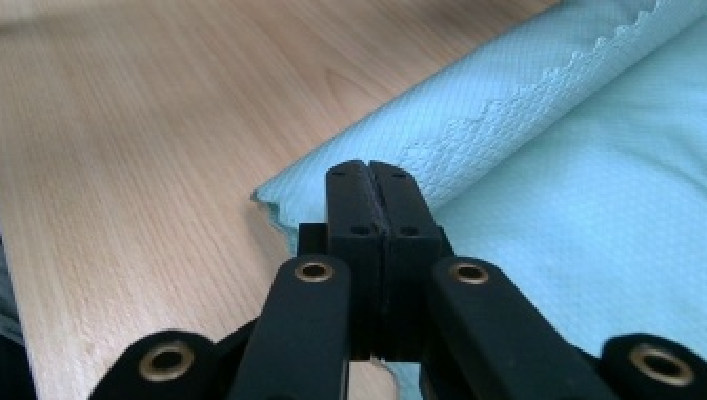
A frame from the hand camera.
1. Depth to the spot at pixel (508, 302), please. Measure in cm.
6.7 centimeters.
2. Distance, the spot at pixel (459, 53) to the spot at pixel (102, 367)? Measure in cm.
19.0 centimeters.
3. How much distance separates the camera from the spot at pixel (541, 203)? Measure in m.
0.167 meters.
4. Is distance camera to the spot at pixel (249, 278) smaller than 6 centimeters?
Nope.
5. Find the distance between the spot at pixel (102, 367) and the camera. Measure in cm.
12.7 centimeters.
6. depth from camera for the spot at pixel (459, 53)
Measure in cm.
21.6 centimeters.
